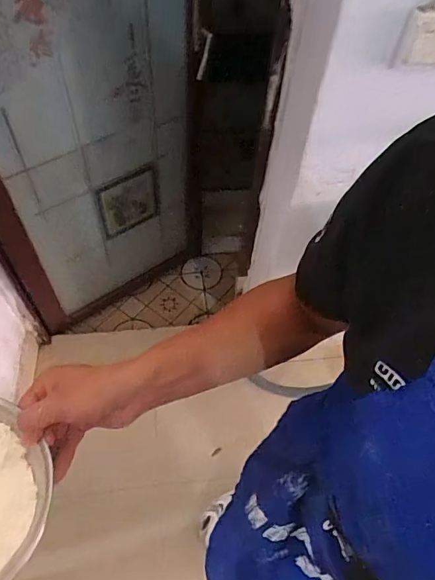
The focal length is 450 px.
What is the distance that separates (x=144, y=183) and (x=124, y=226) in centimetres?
17.8

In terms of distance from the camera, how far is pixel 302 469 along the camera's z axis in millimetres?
575

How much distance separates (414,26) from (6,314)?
4.213ft

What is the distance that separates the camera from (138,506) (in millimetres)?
1393

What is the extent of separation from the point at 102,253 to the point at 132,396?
1182mm

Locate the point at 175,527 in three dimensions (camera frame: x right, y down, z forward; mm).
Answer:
(-129, 718, 1371)

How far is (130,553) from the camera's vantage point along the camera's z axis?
52.74 inches

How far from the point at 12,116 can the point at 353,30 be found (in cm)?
78.8

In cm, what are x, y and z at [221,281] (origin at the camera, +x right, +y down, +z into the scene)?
(1.6, -3.8, 189.1)

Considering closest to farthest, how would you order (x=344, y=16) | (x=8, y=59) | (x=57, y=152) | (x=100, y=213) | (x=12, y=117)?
(x=344, y=16), (x=8, y=59), (x=12, y=117), (x=57, y=152), (x=100, y=213)

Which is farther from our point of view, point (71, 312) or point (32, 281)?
point (71, 312)

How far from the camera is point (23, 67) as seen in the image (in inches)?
37.19

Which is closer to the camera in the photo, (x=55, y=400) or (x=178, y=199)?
(x=55, y=400)

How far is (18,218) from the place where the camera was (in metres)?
1.252

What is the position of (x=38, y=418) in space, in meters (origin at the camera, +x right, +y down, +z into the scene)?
(-0.168, 0.120, 0.419)

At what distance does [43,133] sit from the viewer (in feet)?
3.587

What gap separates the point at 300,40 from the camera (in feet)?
2.432

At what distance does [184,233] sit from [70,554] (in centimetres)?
115.9

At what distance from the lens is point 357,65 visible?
0.651 metres

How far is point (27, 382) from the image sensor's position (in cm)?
149.9

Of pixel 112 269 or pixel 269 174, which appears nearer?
pixel 269 174

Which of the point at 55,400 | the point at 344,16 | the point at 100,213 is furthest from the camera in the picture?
the point at 100,213

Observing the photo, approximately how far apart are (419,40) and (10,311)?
1277 millimetres
